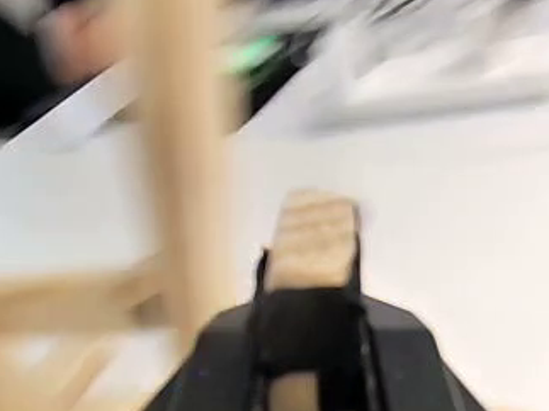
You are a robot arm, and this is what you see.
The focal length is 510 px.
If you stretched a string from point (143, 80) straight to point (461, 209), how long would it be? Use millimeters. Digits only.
298
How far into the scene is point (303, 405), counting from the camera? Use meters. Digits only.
0.072
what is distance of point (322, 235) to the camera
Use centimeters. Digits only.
7.9
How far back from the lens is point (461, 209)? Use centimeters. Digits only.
37.8
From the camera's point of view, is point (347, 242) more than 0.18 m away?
nope
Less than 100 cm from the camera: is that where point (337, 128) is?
yep
